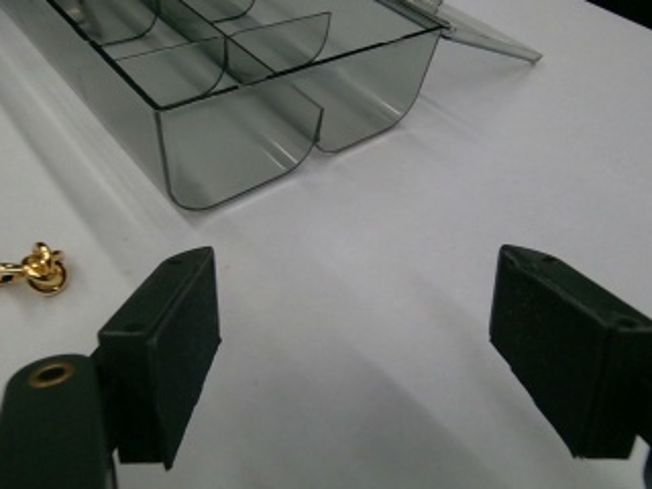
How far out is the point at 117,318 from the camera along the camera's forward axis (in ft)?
0.211

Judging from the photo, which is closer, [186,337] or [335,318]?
[186,337]

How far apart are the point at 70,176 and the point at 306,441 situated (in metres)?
0.119

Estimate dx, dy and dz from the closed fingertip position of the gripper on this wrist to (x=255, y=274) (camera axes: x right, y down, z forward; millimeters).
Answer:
(-28, 1, 25)

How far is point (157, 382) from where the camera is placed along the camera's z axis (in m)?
0.062

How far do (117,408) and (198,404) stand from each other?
4.9cm

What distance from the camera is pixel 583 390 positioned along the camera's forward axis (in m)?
0.071

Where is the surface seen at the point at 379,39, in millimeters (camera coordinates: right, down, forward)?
(24, -91, 197)

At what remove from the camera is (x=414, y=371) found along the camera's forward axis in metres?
0.125

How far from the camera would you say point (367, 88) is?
0.166 metres

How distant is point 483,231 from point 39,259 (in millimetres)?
147

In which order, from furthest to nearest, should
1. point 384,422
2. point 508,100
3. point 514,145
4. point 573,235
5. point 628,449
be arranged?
point 508,100, point 514,145, point 573,235, point 384,422, point 628,449

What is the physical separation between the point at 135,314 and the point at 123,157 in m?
0.115

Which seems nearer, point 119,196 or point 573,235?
point 119,196

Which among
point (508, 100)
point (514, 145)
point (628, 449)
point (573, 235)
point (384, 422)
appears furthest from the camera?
point (508, 100)

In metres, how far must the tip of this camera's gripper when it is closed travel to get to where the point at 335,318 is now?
0.024

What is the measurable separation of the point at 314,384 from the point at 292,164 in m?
0.084

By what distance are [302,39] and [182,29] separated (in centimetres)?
5.6

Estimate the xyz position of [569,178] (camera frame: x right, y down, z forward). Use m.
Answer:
(0.109, -0.030, 0.200)

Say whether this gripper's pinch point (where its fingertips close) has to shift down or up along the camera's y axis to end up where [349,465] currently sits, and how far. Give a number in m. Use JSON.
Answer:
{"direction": "down", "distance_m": 0.045}

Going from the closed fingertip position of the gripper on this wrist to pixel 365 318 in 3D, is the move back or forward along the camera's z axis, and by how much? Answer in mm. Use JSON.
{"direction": "forward", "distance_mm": 21}

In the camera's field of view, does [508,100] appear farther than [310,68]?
Yes

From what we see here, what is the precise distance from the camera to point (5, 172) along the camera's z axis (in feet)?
0.485

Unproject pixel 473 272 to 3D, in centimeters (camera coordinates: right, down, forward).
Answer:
(5.1, 1.0, 15.4)

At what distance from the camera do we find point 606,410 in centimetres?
6.9

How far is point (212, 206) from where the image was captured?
0.494ft

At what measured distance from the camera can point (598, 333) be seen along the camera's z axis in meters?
0.068
